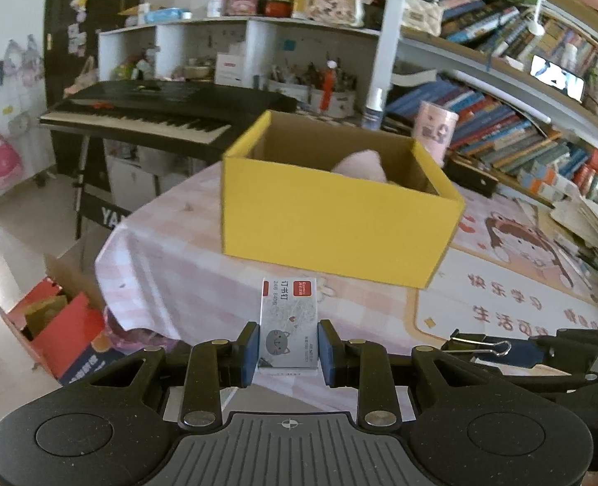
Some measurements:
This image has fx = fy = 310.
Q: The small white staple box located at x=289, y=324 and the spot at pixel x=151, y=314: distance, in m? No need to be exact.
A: Somewhere around 0.39 metres.
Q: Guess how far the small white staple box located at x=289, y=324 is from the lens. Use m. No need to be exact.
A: Estimated at 0.15 metres.
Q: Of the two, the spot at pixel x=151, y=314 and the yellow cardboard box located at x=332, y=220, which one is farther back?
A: The spot at pixel x=151, y=314.
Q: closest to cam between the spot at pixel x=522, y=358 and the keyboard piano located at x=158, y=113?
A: Closer: the spot at pixel x=522, y=358
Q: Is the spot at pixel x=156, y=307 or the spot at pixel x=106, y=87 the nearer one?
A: The spot at pixel x=156, y=307 is nearer.
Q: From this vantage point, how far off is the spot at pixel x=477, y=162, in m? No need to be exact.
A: About 0.63 metres.
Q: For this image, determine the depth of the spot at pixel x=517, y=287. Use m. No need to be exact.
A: Around 0.37 metres.
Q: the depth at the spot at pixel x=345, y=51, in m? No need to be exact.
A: It's 0.89 metres away.
